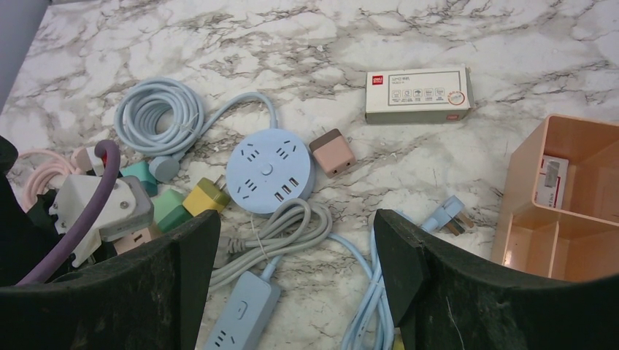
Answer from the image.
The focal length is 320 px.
To hold on to the part of the white box at (417, 95) with a single half-width crop, which side should I cut away, right or left?
[A] left [B] right
A
Moving the white box at (417, 95) the greatest distance sideways to touch a side border, which border, left or right, would it touch?
[A] left [B] right
A
From the camera's view, to sweep the round blue strip at (268, 171) away from the gripper, do you sweep to the right?
[A] yes [B] no
B
